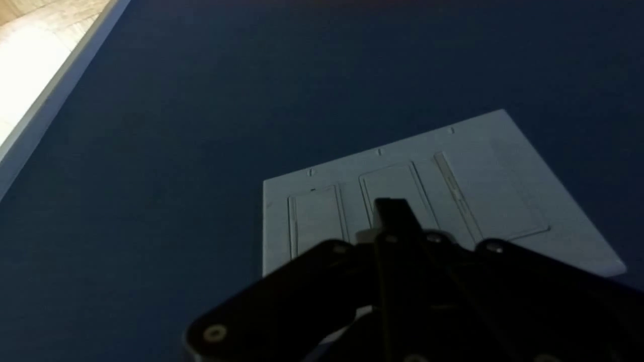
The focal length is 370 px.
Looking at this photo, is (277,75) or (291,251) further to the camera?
(277,75)

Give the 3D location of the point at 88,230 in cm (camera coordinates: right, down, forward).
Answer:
(-18.4, 3.7, 28.7)

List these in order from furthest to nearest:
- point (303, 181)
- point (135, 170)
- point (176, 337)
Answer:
point (135, 170), point (303, 181), point (176, 337)

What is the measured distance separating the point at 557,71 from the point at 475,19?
94mm

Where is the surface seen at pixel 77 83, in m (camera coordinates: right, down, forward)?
(-0.352, -0.142, 0.527)

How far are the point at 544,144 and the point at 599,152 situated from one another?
0.99 inches

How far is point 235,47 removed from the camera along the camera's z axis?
422 millimetres

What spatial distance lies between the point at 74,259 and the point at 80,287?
0.032 metres

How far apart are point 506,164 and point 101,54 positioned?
0.618 metres

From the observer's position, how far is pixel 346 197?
0.217 m

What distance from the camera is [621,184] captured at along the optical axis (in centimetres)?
17.8

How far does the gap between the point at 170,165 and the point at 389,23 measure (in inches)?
9.18

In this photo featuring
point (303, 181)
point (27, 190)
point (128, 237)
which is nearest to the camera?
point (303, 181)

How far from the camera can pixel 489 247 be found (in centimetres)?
12.0

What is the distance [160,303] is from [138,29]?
53.8 centimetres

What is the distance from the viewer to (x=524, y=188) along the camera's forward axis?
0.188 m

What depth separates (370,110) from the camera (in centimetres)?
26.8

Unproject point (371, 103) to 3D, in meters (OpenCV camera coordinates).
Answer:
(0.035, -0.058, 0.273)

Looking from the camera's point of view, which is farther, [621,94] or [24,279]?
[24,279]

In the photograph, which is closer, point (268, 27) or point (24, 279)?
point (24, 279)

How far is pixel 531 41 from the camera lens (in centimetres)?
26.3

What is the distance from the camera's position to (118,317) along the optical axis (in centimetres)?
22.0

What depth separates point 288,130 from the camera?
0.283 m
